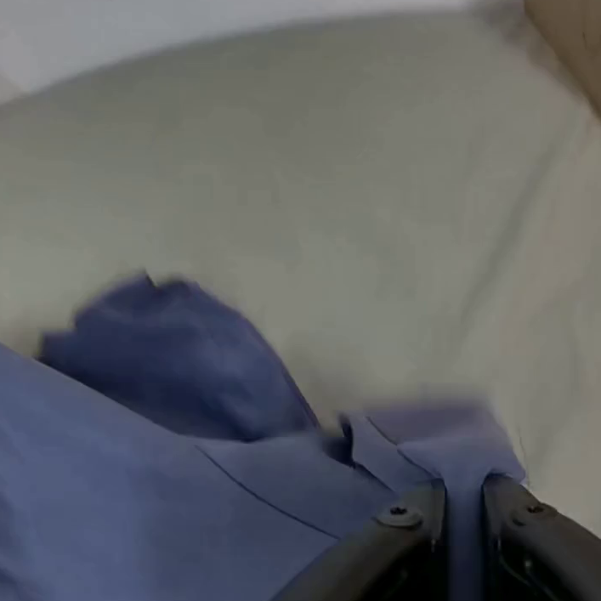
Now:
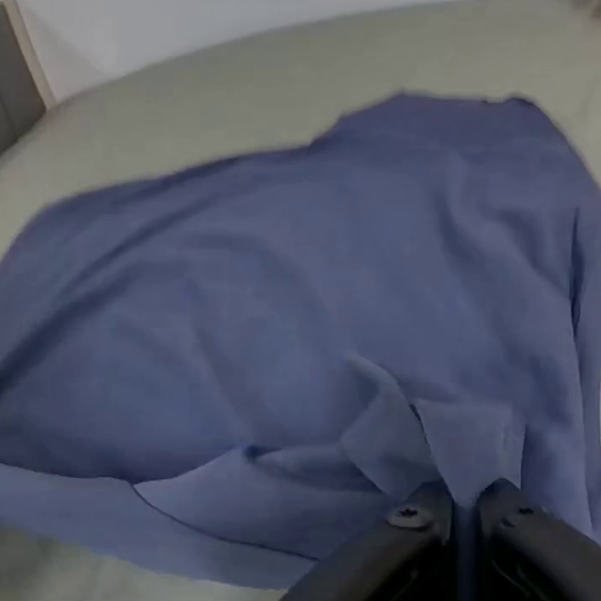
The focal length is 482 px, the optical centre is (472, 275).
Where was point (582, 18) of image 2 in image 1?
[494, 40]
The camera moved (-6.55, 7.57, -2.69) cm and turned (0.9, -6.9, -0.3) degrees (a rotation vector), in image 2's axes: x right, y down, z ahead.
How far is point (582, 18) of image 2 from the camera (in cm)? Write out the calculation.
Same point in image 1: (494, 40)
Lens distortion: too large to triangulate
Depth ≈ 75.4 cm
